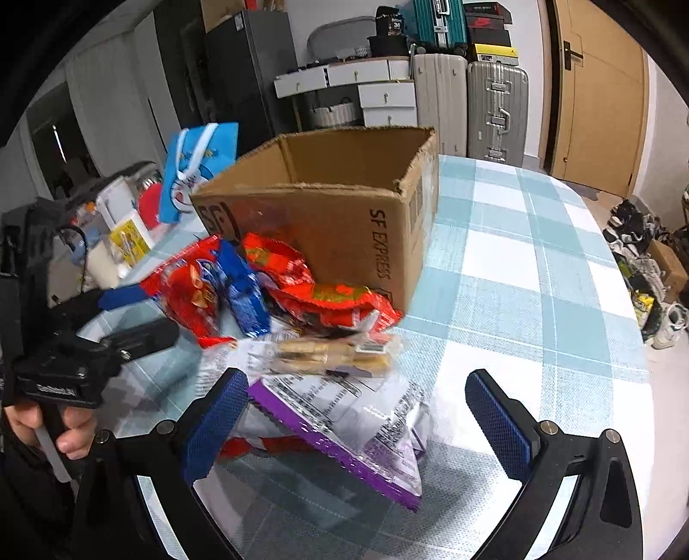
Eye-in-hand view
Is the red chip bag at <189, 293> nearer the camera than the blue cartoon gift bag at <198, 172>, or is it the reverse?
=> red chip bag
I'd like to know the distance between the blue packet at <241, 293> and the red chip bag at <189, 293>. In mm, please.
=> 42
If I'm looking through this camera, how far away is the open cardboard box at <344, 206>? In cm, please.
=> 15.6
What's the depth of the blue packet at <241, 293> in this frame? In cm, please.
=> 18.6
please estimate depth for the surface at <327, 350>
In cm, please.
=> 13.3
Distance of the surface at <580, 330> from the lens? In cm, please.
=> 17.8
